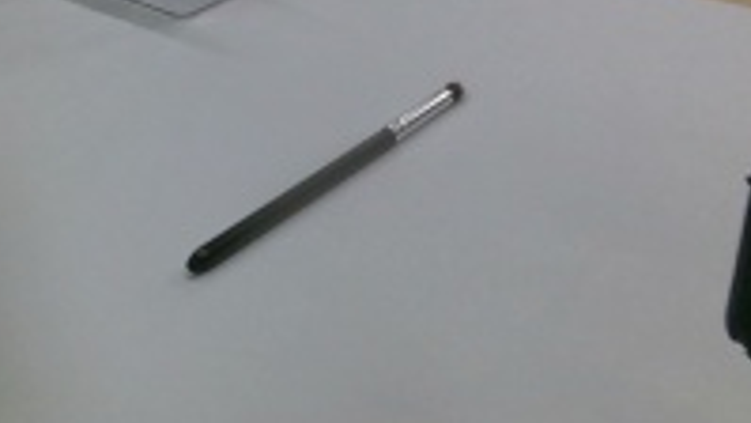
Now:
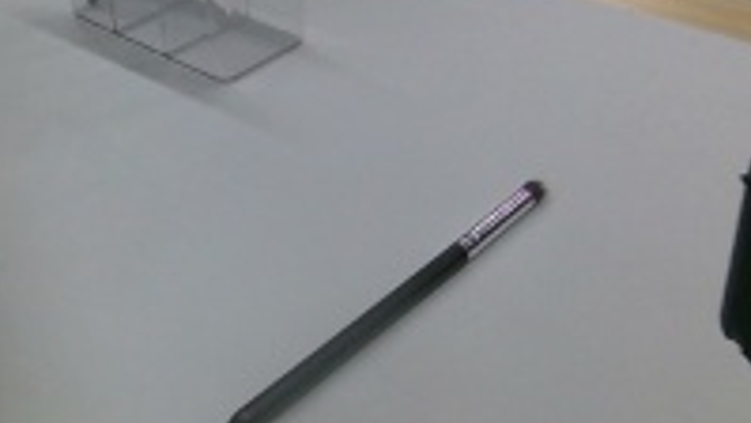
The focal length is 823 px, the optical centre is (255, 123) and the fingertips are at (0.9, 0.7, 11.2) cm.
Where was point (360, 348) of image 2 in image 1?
[303, 207]
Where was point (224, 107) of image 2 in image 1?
[181, 38]
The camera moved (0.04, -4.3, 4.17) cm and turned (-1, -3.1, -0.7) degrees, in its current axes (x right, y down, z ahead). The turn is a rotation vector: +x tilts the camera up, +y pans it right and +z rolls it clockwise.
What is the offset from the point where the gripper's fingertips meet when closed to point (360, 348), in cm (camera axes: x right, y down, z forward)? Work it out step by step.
In image 1: (303, 207)
Lens distortion: small
With the camera's turn undone = (303, 207) rotated by (1, 3.1, 0.7) degrees = (347, 194)
Shift in y = 194 - 348 = -154 px
Pixels from centre = 194 - 123 = 71 px
Depth = (focal length · move down - pixels from centre · move ahead) / shift = (823 · (-4.3) - 71 · 4.17) / (-154) = (-3538.9 - 296.07) / (-154) = -3834.97 / (-154) = 24.9 cm
Right of the camera = (x - centre x) · depth / focal length = (360 - 255) · 24.9 / 823 = 3.2 cm
Down from the camera = (y - centre y) · depth / focal length = (348 - 123) · 24.9 / 823 = 6.8 cm
From the fingertips = (right, down, depth) - fingertips = (3.2, 6.8, 24.9) - (0.9, 0.7, 11.2) = (2.3, 6.1, 13.7) cm
Between the fingers? no
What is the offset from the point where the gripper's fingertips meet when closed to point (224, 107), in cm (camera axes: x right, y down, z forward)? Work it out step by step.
In image 1: (181, 38)
Lens distortion: small
With the camera's turn undone = (181, 38) rotated by (1, 3.1, 0.7) degrees = (227, 23)
Shift in y = 23 - 107 = -84 px
Pixels from centre = 23 - 123 = -100 px
Depth = (focal length · move down - pixels from centre · move ahead) / shift = (823 · (-4.3) - (-100) · 4.17) / (-84) = (-3538.9 - (-417)) / (-84) = -3121.9 / (-84) = 37.2 cm
Right of the camera = (x - centre x) · depth / focal length = (224 - 255) · 37.2 / 823 = -1.4 cm
Down from the camera = (y - centre y) · depth / focal length = (107 - 123) · 37.2 / 823 = -0.7 cm
From the fingertips = (right, down, depth) - fingertips = (-1.4, -0.7, 37.2) - (0.9, 0.7, 11.2) = (-2.3, -1.4, 26.0) cm
Between the fingers? no
